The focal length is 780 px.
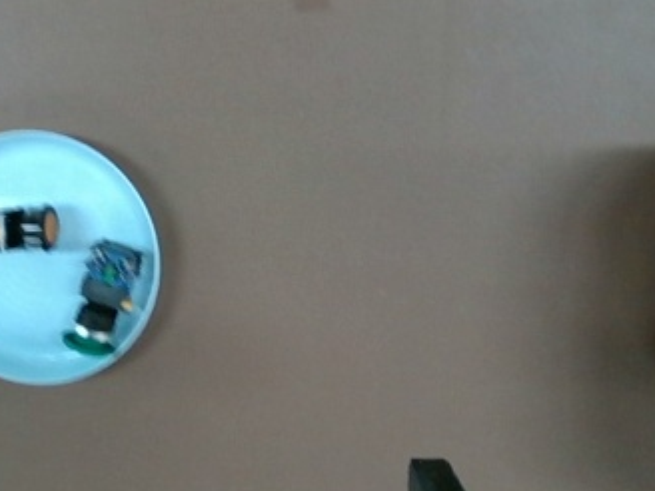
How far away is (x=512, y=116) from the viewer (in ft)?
1.789

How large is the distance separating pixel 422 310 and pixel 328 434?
11.5cm

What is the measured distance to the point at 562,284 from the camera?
56.6 centimetres

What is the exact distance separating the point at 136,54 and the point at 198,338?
0.211 m

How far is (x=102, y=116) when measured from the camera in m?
0.540

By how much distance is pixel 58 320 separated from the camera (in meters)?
0.564

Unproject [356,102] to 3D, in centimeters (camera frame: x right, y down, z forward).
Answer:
(1.9, -10.0, 54.2)

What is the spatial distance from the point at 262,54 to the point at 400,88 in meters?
0.099

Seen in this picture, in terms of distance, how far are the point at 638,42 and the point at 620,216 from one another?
0.118 metres

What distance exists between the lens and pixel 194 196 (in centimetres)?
55.2

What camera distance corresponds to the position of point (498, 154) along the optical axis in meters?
0.550

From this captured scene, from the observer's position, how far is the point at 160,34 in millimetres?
531

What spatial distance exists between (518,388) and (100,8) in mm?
402

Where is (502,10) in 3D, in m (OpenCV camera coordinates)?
(0.118, -0.160, 0.533)

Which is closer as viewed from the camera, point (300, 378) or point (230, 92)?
point (230, 92)

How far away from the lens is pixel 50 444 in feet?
1.912

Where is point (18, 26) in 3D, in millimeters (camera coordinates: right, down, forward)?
(-223, -158, 528)

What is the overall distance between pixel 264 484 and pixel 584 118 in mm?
348

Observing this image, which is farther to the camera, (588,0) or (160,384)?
(160,384)

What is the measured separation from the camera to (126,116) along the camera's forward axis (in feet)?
1.774
